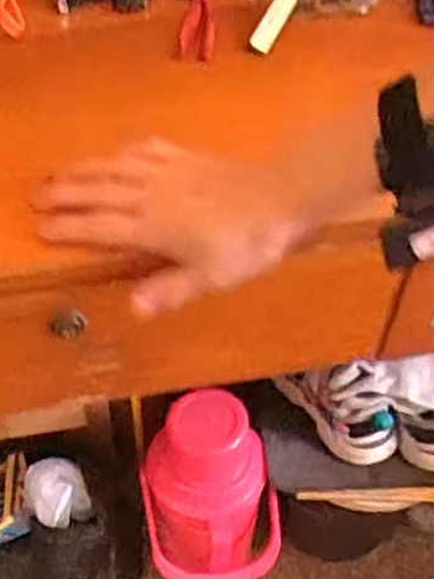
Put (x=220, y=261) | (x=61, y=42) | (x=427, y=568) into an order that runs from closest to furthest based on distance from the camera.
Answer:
1. (x=220, y=261)
2. (x=61, y=42)
3. (x=427, y=568)

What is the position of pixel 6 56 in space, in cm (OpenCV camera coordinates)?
(-17.5, -18.6, 64.5)

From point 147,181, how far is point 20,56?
0.204 meters

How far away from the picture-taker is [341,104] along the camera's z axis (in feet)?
2.131

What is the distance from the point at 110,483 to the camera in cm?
114.7

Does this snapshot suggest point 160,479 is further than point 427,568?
No

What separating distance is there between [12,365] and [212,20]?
324 mm

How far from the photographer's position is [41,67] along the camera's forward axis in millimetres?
638

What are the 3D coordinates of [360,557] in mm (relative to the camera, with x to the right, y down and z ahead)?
(229, 424, 1149)

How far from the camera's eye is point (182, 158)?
52.9 centimetres

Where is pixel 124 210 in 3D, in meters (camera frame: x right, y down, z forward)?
(-0.063, -0.049, 0.510)

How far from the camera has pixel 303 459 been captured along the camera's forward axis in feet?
3.030

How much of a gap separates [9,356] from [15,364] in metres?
0.011

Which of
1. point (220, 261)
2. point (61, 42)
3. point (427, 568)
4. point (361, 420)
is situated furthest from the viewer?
point (427, 568)

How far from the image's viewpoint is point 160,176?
52.1cm

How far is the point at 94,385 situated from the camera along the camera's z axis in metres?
0.627

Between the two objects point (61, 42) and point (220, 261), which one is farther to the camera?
point (61, 42)

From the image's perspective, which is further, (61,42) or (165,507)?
(165,507)

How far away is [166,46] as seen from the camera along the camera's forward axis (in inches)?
25.70

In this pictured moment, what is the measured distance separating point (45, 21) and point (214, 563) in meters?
0.645

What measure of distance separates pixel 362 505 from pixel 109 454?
16.43 inches

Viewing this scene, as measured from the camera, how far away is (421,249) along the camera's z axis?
470 mm

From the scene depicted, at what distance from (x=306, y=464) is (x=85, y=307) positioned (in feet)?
1.534
